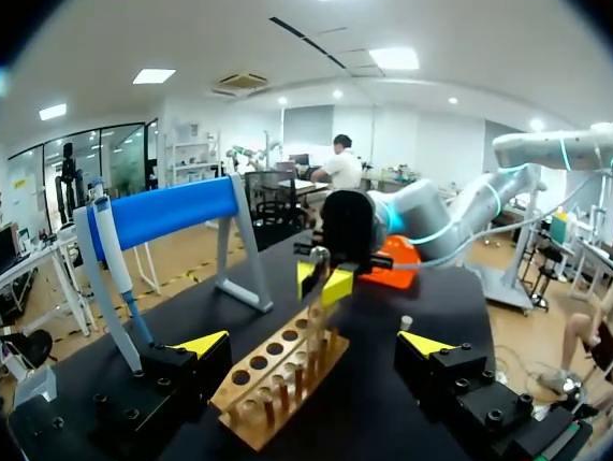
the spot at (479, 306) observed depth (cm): 44.6
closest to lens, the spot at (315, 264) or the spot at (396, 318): spot at (315, 264)
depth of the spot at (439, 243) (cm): 37.0
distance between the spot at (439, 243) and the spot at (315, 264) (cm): 27.7
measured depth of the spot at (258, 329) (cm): 39.6
